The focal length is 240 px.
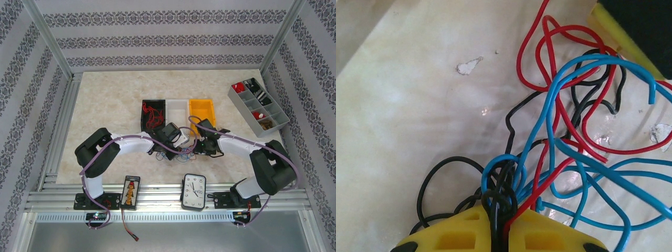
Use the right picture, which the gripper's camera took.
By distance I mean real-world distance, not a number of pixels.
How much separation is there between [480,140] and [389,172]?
3.9cm

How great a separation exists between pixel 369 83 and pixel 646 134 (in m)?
0.123

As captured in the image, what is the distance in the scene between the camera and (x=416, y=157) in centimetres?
9.5

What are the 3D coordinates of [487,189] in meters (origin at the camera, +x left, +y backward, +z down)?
(0.006, -0.086, 0.023)

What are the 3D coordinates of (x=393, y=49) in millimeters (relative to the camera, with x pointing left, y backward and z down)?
(46, -96, -32)

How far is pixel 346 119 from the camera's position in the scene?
0.091 m

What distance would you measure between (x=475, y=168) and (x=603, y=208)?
2.35 inches

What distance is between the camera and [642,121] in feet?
0.360

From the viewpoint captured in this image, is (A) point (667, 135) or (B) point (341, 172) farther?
(A) point (667, 135)

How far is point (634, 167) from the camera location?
0.354 ft

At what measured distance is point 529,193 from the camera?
0.094m

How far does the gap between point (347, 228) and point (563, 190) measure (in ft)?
0.295

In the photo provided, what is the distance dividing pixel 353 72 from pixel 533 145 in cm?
8.0

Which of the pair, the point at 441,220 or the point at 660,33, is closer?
the point at 660,33

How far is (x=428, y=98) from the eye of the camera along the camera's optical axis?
3.81 inches

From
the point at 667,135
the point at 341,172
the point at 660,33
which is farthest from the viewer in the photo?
the point at 667,135

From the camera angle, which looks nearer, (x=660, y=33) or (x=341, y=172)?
(x=660, y=33)

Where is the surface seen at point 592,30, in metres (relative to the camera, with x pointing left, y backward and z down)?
(-0.038, -0.104, -0.042)

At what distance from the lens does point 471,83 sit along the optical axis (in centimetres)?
10.0

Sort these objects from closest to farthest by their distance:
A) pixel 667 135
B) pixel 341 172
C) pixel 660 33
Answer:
1. pixel 660 33
2. pixel 341 172
3. pixel 667 135

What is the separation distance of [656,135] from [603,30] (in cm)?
6.1

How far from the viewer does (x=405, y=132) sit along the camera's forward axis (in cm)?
9.5

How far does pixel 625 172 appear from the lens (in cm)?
10.7
